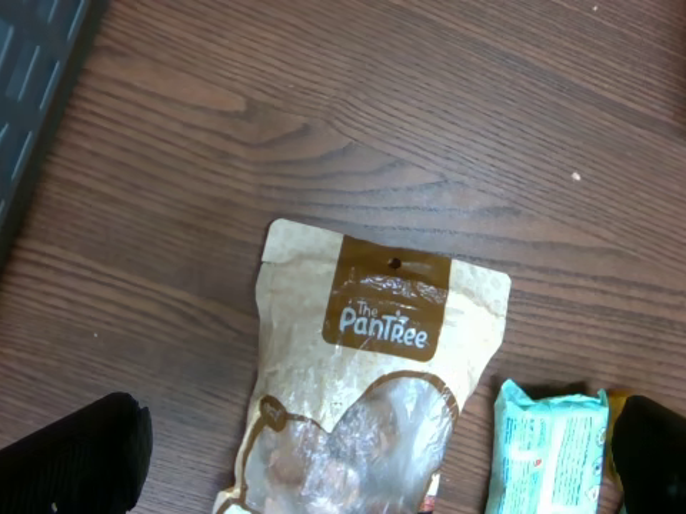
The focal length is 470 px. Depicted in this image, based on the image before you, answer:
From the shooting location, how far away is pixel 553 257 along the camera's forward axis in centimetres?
30.5

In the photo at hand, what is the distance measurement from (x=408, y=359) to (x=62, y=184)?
227 millimetres

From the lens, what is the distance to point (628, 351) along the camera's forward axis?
31.4 cm

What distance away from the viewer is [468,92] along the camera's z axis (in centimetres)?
29.3

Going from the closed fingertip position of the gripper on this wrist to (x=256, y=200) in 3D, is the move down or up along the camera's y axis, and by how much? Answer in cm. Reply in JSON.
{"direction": "up", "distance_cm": 6.8}

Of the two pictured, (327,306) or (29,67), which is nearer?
(29,67)

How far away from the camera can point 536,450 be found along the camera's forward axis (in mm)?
284

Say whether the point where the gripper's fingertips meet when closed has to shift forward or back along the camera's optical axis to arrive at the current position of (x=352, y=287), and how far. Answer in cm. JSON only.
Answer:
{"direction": "forward", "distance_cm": 17.5}

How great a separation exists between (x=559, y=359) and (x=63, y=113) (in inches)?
13.71

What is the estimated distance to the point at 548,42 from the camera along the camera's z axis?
0.295m

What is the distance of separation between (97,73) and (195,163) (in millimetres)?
74

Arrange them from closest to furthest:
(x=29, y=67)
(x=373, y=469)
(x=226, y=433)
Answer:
(x=29, y=67), (x=373, y=469), (x=226, y=433)

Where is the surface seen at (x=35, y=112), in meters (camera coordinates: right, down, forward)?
(-0.145, -0.069, 0.225)

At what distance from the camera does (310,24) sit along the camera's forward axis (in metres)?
0.284

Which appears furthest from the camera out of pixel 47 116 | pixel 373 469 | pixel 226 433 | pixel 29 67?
pixel 226 433

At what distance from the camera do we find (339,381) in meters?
0.263

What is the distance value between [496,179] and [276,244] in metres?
0.148

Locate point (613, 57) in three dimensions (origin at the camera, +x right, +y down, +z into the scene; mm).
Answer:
(181, -133, 299)

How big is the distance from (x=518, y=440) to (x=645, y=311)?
0.131 m

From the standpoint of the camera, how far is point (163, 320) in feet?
0.948

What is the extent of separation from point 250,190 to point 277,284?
61mm

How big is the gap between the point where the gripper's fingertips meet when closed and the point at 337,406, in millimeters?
177

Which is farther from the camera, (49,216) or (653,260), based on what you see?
(653,260)

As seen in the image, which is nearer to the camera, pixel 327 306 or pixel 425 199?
pixel 327 306

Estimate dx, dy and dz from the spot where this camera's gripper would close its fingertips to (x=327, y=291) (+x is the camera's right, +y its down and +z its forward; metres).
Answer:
(-0.013, -0.014, 0.175)

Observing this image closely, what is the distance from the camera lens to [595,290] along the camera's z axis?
309mm

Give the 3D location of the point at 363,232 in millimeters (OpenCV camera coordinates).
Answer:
(13, -16, 294)
